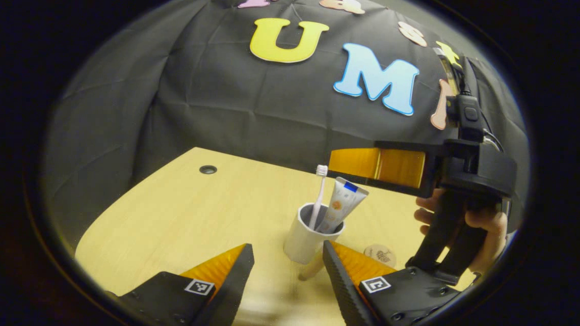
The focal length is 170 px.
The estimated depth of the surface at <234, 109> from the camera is 61.1 cm.
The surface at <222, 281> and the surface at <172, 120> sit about 82.4 cm from each other.
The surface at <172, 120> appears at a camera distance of 61.6 cm.
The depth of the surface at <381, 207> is 44.6 cm.
